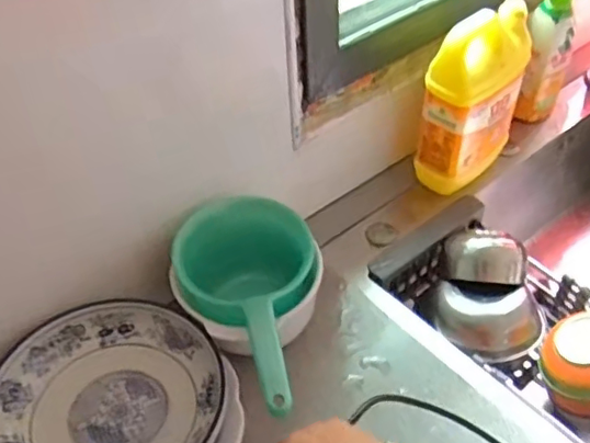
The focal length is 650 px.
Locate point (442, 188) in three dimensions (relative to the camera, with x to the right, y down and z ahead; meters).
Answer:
(0.191, -0.043, 0.825)

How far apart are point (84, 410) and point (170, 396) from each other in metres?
0.07

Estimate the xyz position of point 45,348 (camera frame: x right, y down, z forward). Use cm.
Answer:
(-22.8, 11.9, 62.1)

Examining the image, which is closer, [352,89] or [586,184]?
[352,89]

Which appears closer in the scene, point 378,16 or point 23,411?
point 23,411

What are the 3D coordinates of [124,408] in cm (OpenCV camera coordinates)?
(-15.4, 17.1, 59.7)

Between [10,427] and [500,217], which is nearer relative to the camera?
[10,427]

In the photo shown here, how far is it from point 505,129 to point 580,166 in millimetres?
274

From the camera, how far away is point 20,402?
0.59 meters

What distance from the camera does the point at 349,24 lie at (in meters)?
0.72

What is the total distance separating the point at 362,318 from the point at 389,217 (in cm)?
15.9

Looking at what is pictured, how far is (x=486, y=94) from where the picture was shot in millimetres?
746

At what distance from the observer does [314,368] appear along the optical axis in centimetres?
66.1

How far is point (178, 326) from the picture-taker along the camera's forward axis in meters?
0.63

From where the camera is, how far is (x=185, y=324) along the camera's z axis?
631 mm

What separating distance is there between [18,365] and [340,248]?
0.37 metres

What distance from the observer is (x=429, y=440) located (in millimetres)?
602

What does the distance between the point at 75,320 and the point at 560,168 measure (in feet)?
2.42

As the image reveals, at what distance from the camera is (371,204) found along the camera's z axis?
0.83 metres

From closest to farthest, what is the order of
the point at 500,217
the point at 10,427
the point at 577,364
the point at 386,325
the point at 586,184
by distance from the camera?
the point at 10,427
the point at 577,364
the point at 386,325
the point at 500,217
the point at 586,184

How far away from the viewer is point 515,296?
2.388ft

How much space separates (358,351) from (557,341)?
0.726 ft

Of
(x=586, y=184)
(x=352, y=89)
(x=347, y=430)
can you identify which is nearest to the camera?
(x=347, y=430)
